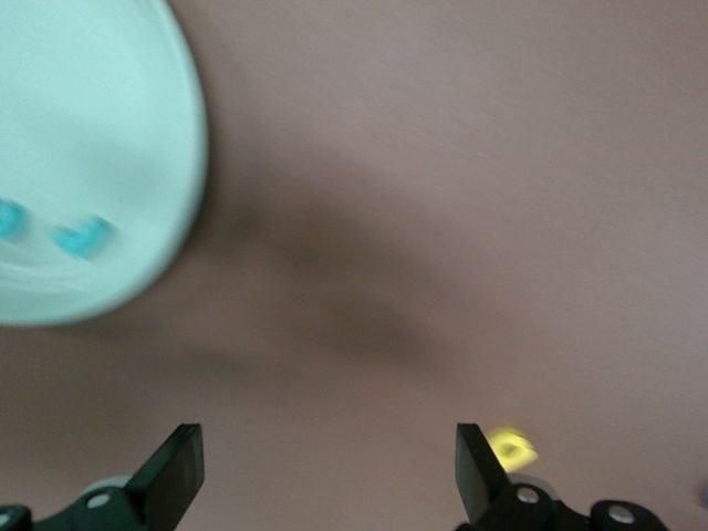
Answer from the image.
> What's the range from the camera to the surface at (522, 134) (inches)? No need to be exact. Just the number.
8
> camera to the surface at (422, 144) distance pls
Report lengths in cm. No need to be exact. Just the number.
22
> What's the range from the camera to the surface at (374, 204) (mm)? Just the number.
225
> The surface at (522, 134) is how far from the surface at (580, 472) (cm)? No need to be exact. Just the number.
23
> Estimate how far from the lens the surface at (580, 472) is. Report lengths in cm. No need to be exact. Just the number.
28
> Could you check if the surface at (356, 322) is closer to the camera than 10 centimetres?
No
